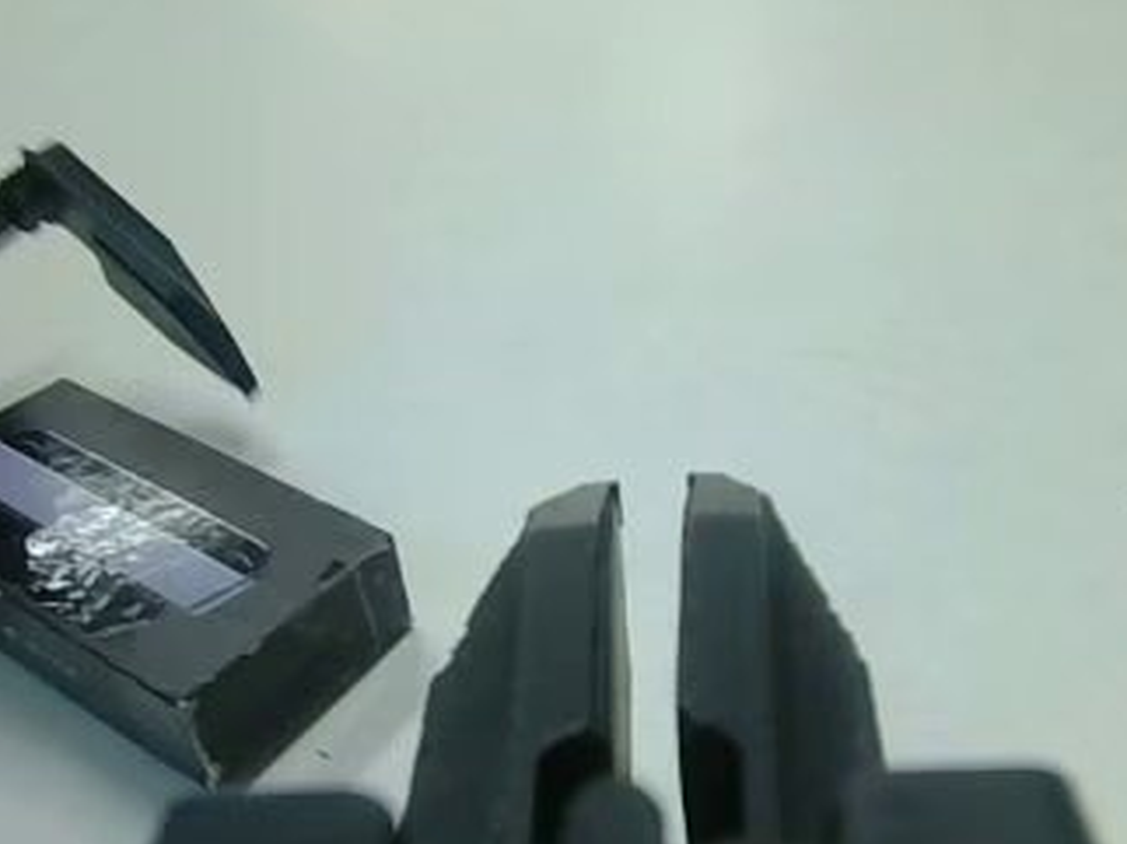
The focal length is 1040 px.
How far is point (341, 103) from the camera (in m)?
0.457
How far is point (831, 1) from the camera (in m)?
0.497
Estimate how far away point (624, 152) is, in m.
0.397
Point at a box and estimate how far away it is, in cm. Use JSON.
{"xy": [166, 583], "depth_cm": 20.5}
